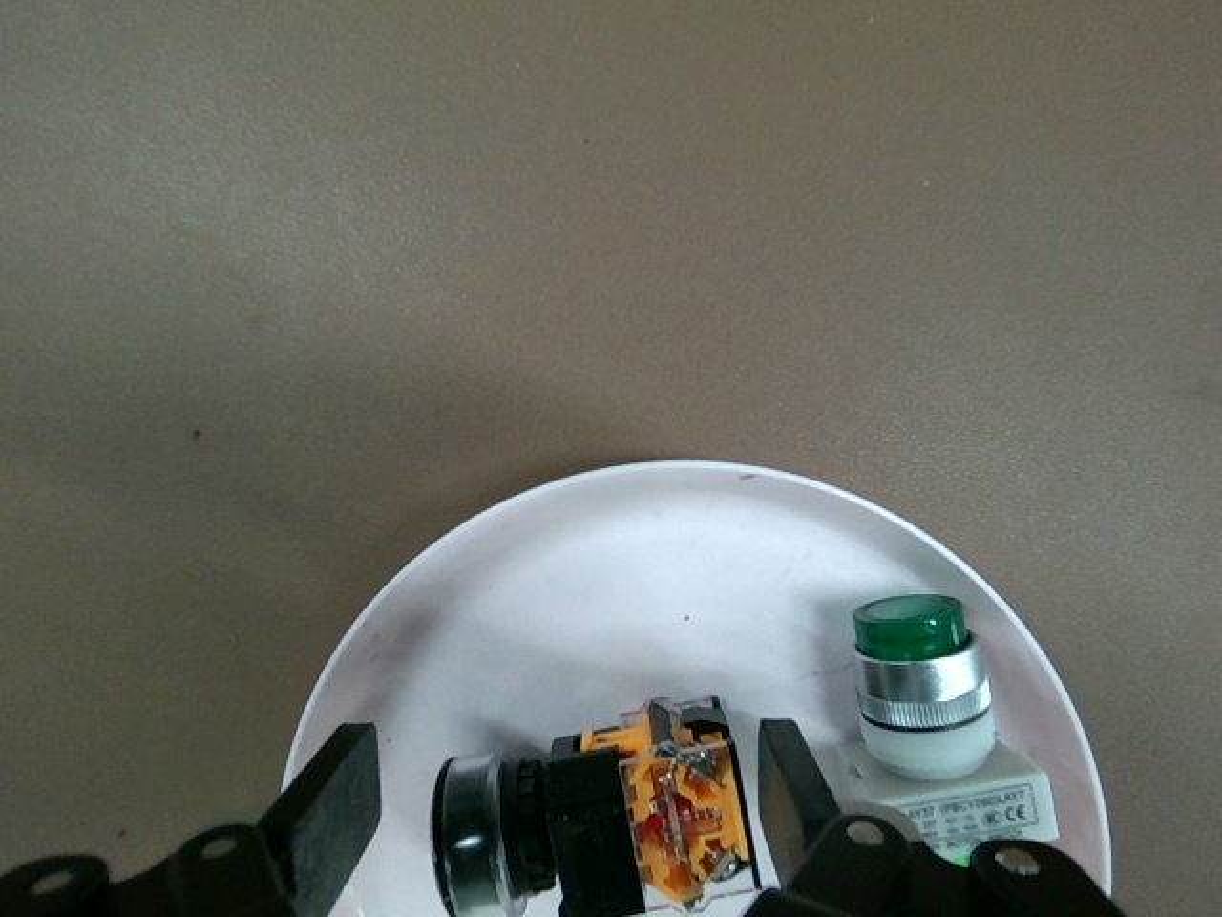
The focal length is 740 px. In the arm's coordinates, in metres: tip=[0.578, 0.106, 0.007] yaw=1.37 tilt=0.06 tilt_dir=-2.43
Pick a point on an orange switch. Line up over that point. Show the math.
Orange switch: pixel (640, 824)
Going straight down, the gripper lands at: (570, 746)
Error right in the image ≈ 0.016 m
Error up in the image ≈ -0.009 m
Image right, in the arm's axes = (cos(yaw), sin(yaw)) = (cos(1.37), sin(1.37)) = (0.199, 0.980)
Image up, in the arm's axes = (-sin(yaw), cos(yaw)) = (-0.980, 0.199)
Move = error right × image right + error up × image up = 0.016 × (0.199, 0.980) + (-0.009) × (-0.980, 0.199) = (0.012, 0.014) m
New position = tip + move = (0.578, 0.106) + (0.012, 0.014) = (0.590, 0.120) m
Length of the move = √(0.012² + 0.014²) = 0.018 m
Already lined up (within 0.02 m)? 0.018 < 0.02, so yes
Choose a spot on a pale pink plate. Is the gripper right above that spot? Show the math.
Pale pink plate: pixel (575, 575)
Going straight down, the gripper lands at: (570, 746)
Error right in the image ≈ 0.000 m
Error up in the image ≈ 0.036 m
Image right, in the arm's axes = (cos(yaw), sin(yaw)) = (cos(1.37), sin(1.37)) = (0.199, 0.980)
Image up, in the arm's axes = (-sin(yaw), cos(yaw)) = (-0.980, 0.199)
Move = error right × image right + error up × image up = 0.000 × (0.199, 0.980) + 0.036 × (-0.980, 0.199) = (-0.035, 0.007) m
New position = tip + move = (0.578, 0.106) + (-0.035, 0.007) = (0.543, 0.113) m
Length of the move = √((-0.035)² + 0.007²) = 0.036 m
Lined up (within 0.02 m)? 0.036 ≥ 0.02, so no
